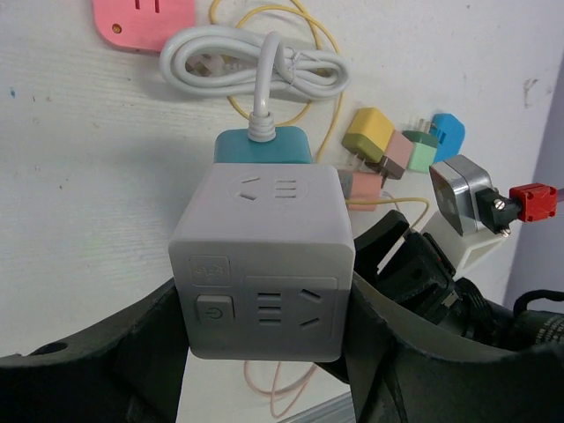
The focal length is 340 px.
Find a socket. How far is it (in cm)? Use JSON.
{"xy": [139, 25], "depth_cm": 23.0}
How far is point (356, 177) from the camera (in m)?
0.354
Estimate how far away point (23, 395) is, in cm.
4.7
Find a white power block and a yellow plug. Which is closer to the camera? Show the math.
White power block: at (261, 248), depth ≈ 10.5 cm
Yellow plug: at (371, 129), depth ≈ 34.8 cm
Compare the depths: 10.5 < 34.8
Closer: white power block
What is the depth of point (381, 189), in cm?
37.8
